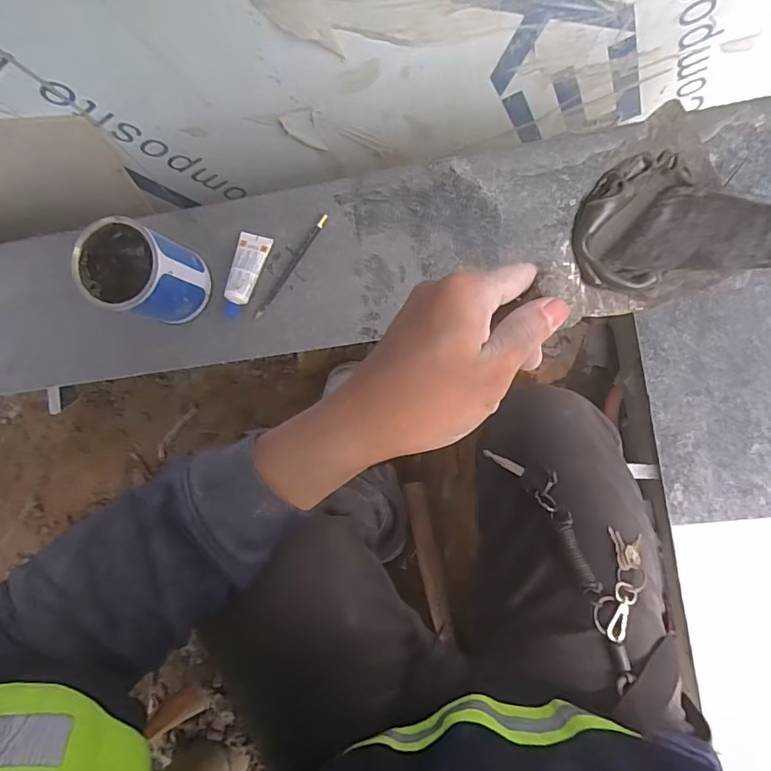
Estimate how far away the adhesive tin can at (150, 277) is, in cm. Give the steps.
Edge pixels: (74, 244), (208, 301)
Real size across the line of sight: about 17.5 cm
Size in the image = sqrt((208 - 74)^2 + (301 - 244)^2) = 146 px
Focal length: about 480 px
Distance from the camera = focal length * real size / size in the image = 480 * 17.5 / 146 = 57.5 cm
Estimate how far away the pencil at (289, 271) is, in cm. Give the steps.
Edge pixels: (327, 214), (254, 318)
Real size across the line of sight: about 16.3 cm
Size in the image = sqrt((327 - 254)^2 + (318 - 214)^2) = 127 px
Distance from the camera = focal length * real size / size in the image = 480 * 16.3 / 127 = 61.6 cm
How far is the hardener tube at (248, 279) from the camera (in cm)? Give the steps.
Edge pixels: (256, 234), (233, 317)
Real size across the line of sight: about 11.0 cm
Size in the image = sqrt((256 - 233)^2 + (317 - 234)^2) = 86 px
Distance from the camera = focal length * real size / size in the image = 480 * 11.0 / 86 = 61.4 cm
